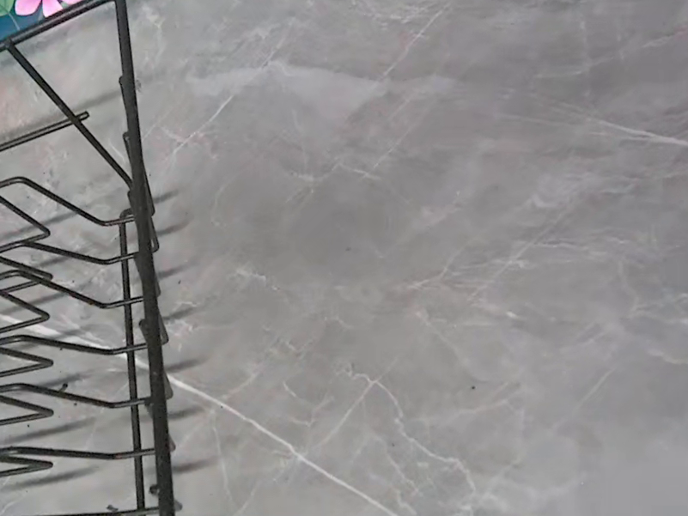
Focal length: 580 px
Between the point at (582, 436) and the point at (582, 59), the lens is nearest to the point at (582, 436).
The point at (339, 68) appears at a camera distance of 34.9 centimeters.
In camera coordinates, the point at (532, 206) has a depth of 30.5 centimeters.
The point at (481, 342) is at a depth of 28.7 centimeters.
The z-distance from the camera to the point at (247, 281) is 31.4 centimeters.
